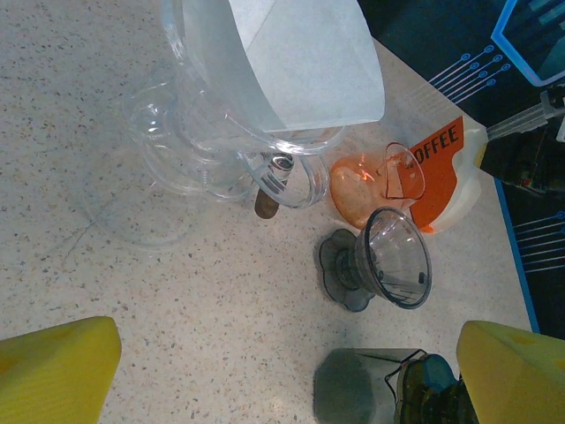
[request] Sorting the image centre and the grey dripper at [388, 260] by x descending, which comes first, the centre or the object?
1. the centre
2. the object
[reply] 2
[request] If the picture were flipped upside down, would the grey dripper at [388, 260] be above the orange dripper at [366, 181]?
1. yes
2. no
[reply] 1
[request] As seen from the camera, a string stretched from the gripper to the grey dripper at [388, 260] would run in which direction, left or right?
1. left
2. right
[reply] 2
